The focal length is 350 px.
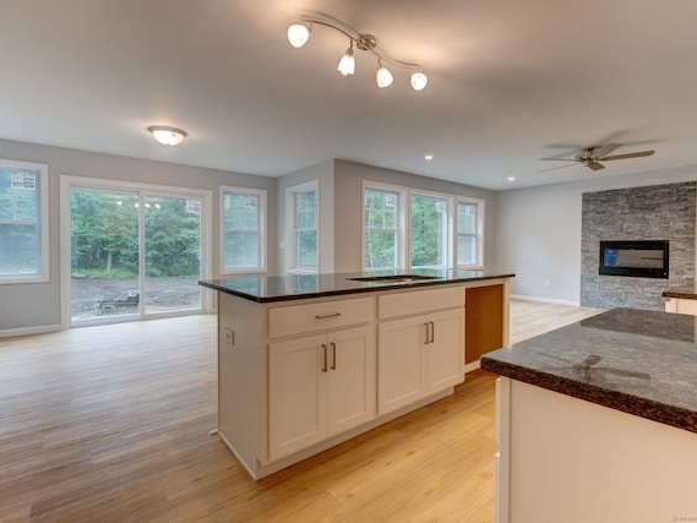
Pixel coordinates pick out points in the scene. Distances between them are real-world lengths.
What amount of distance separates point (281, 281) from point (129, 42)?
184 cm

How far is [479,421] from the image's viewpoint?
2.35 metres

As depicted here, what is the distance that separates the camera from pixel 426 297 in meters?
2.39

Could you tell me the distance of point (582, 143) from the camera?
175 inches

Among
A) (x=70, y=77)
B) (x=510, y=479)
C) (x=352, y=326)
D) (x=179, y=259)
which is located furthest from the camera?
(x=179, y=259)

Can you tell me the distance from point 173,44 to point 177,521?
8.85 feet

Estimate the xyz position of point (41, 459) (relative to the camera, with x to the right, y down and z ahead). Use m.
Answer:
(-1.66, 1.07, 1.89)

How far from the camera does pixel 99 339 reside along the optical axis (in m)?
4.26

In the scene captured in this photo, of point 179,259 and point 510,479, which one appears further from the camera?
point 179,259

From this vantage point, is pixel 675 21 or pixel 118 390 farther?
pixel 118 390

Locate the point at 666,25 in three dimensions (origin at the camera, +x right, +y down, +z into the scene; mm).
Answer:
(1874, -1392, 2091)

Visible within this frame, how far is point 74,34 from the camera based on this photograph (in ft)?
7.24

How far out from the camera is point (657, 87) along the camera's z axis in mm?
2898

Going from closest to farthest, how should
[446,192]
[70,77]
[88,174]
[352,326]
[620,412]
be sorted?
[620,412], [352,326], [70,77], [88,174], [446,192]

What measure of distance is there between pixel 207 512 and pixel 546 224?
7671mm

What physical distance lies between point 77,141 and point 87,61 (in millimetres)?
2406

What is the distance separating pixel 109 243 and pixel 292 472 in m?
4.78

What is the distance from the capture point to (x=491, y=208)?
8.10 metres

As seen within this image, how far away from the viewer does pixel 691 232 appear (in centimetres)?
563

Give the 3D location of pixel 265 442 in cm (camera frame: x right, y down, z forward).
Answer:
(-40, 86, 167)

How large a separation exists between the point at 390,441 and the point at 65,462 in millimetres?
1777

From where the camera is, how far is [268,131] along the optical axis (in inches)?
158

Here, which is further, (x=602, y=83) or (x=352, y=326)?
(x=602, y=83)
